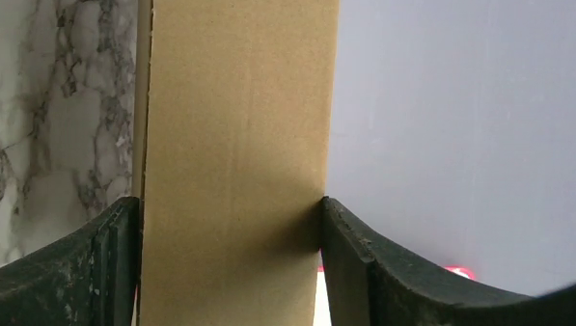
farther from camera: point (194,131) than point (124,127)? Yes or no? Answer: No
Of point (307,133) and point (396,200), which one is farther from the camera? Answer: Point (396,200)
how far past point (194,79) is point (514,53), depth-wise
Roughly is fine. Answer: ~37 cm
the depth at point (24,21)? Roughly is fine. Answer: ~23 cm
